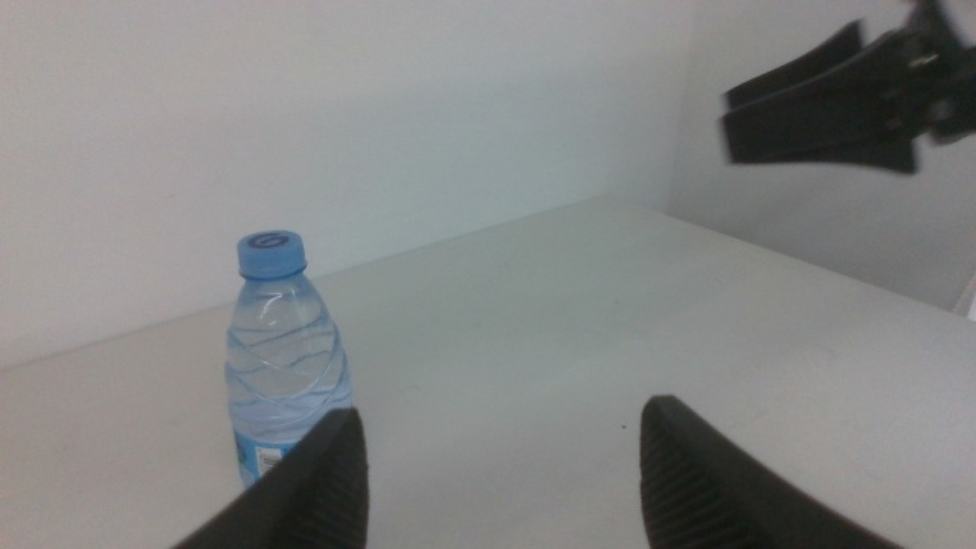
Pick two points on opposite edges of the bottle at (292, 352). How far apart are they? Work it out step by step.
True size ≈ 5.9 cm
Opposite edges: (226, 365), (340, 343)
Size in the image = √((340 - 226)² + (365 - 343)²) = 116 px
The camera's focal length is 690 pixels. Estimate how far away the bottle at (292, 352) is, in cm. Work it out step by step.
Distance from the camera = focal length × true size / size in the image = 690 × 5.9 / 116 = 35.1 cm
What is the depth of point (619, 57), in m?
0.857
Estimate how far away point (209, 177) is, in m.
0.586
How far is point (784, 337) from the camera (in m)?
0.608
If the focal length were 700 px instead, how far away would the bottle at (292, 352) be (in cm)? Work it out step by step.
Distance from the camera = focal length × true size / size in the image = 700 × 5.9 / 116 = 35.6 cm
